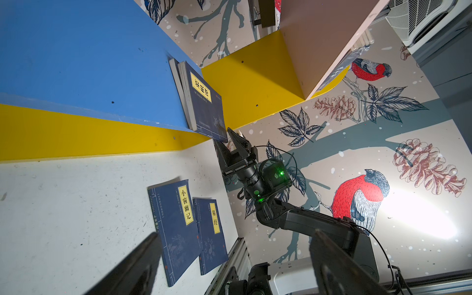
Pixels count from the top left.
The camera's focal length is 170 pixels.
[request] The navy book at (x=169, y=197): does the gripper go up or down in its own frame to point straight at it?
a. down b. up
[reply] a
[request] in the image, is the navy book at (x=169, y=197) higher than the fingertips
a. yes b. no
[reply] a
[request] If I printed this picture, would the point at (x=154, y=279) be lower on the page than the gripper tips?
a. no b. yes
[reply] b
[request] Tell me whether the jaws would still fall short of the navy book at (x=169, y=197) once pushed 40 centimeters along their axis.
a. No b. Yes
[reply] a
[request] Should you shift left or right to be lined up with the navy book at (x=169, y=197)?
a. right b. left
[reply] b
